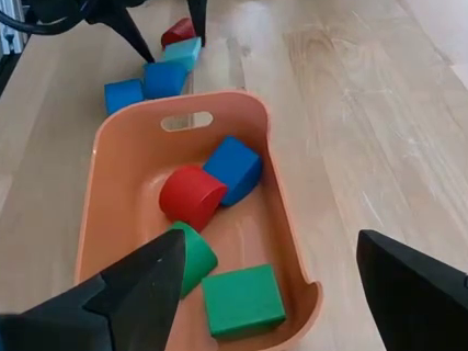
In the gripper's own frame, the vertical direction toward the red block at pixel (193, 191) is down.
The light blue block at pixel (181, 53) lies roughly 26.3 cm from the fingertips.
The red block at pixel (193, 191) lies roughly 11.0 cm from the fingertips.
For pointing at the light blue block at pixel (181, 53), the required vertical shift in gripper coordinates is up.
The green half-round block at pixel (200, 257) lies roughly 9.9 cm from the fingertips.
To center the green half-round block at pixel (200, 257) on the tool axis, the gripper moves 3.3 cm left and 5.5 cm down.
